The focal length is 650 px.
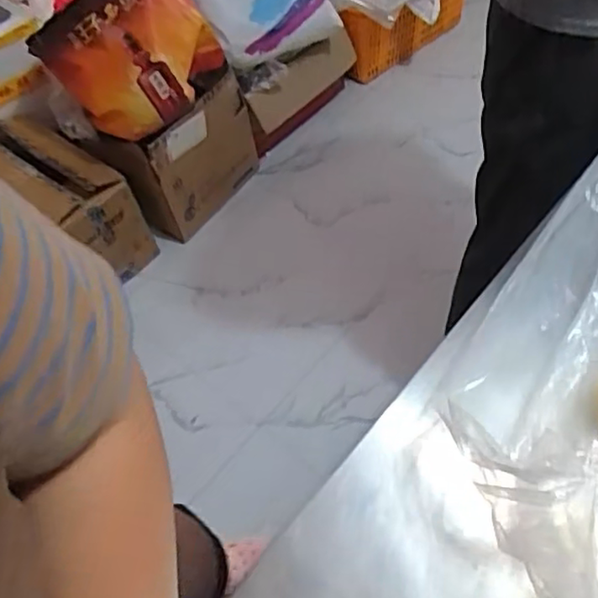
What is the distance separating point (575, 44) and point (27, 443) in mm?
700

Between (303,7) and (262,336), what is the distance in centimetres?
81.9

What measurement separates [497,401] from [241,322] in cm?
109.8

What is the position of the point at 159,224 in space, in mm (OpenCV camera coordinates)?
(-351, -192, 1692)

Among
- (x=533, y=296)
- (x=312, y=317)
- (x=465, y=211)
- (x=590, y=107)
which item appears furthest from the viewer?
(x=465, y=211)

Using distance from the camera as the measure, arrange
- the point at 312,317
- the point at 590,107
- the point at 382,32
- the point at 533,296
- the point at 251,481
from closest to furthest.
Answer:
the point at 533,296
the point at 590,107
the point at 251,481
the point at 312,317
the point at 382,32

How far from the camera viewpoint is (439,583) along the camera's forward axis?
1.522ft

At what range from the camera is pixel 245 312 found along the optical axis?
62.48 inches

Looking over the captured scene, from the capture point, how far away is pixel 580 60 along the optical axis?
0.72 m

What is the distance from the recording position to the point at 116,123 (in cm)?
139.1

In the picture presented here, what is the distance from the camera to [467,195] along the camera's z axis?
174.9 centimetres

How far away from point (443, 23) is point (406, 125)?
48.2 centimetres

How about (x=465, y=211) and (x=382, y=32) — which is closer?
(x=465, y=211)

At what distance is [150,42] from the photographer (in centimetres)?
132.4

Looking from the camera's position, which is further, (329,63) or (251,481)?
(329,63)

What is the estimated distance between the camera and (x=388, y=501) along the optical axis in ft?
1.63

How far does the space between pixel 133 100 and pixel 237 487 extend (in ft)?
2.75

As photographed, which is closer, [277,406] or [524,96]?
[524,96]

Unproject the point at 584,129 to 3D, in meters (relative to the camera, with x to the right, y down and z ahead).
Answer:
(0.377, -0.224, 0.813)

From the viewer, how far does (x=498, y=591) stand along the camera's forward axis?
0.45 m

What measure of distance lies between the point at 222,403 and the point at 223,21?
0.90 metres

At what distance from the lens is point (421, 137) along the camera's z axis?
191.2 centimetres

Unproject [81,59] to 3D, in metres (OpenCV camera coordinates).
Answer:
(-0.429, -0.477, 1.316)
